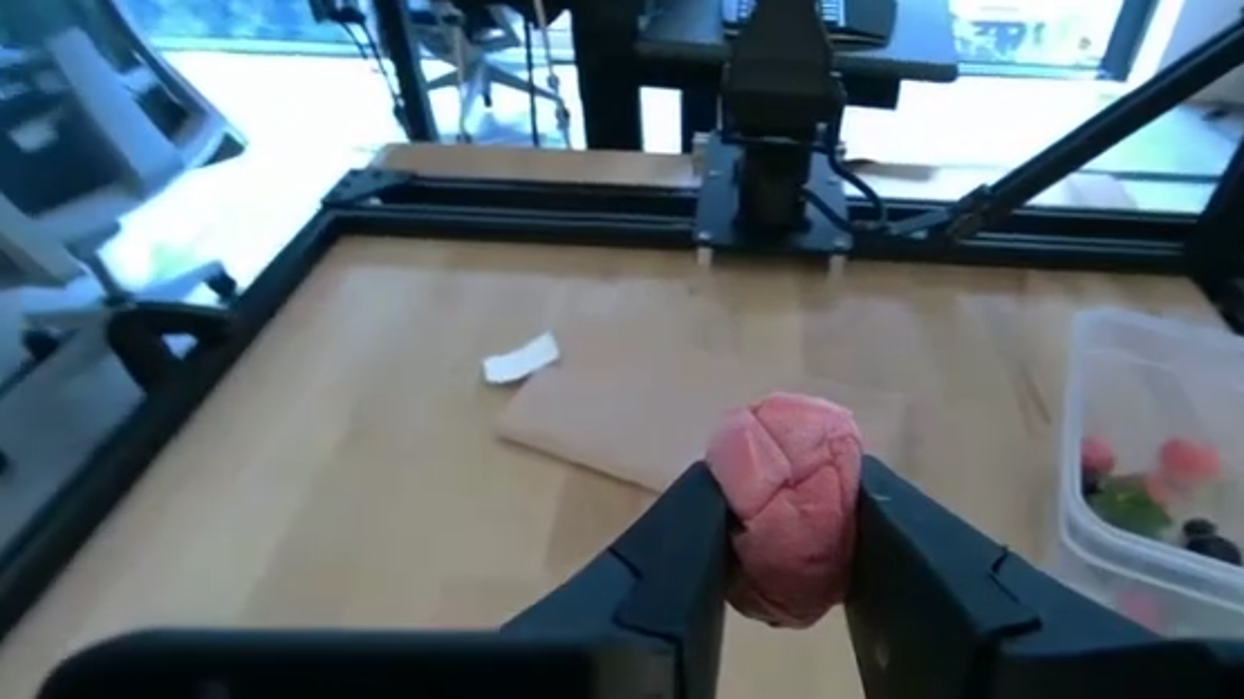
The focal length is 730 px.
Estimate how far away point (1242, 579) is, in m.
0.293
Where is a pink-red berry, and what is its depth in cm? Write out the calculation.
Position in the image: (785, 505)
Endpoints: (770, 624), (788, 394)
Size in the image = sqrt((788 - 770)^2 + (624 - 394)^2) = 231 px
Physical size: about 3.3 cm
Depth = focal length * physical size / size in the image = 730 * 3.3 / 231 = 10.4 cm
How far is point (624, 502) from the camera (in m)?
0.409
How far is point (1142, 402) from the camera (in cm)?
45.1
